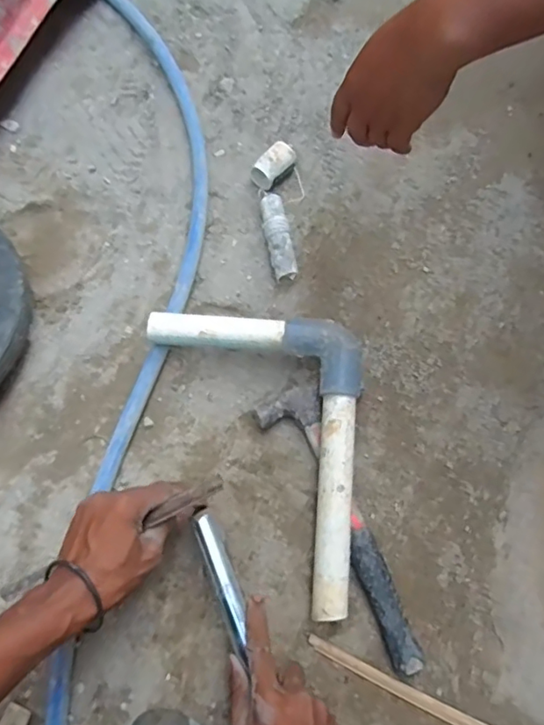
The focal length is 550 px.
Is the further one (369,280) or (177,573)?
(369,280)

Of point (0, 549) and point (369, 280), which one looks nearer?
point (0, 549)

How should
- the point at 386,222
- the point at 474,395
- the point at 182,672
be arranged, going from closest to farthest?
the point at 182,672, the point at 474,395, the point at 386,222

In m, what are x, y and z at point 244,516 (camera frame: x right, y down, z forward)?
(-0.027, 0.152, 0.545)

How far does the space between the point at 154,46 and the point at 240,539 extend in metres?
0.617

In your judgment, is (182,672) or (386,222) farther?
(386,222)

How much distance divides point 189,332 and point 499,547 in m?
0.376

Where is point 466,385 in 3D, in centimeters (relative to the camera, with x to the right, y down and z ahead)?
(21.1, 2.5, 59.9)

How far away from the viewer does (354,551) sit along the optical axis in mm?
517

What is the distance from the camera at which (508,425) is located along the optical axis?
58.8 centimetres

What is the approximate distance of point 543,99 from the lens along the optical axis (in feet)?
2.373

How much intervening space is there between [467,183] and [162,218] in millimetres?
377

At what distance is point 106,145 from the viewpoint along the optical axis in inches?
26.45

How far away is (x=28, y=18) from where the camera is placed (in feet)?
2.080

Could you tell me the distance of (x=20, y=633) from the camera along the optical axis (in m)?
0.361

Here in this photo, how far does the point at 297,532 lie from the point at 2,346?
336 mm

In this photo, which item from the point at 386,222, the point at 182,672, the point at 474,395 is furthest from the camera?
the point at 386,222

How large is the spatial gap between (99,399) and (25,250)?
0.200 m

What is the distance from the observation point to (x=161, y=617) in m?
0.512

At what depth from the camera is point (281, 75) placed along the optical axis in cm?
72.5

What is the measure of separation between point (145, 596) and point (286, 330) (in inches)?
11.24

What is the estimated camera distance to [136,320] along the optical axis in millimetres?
611

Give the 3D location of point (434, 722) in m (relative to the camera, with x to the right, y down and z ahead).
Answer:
(0.145, 0.320, 0.490)
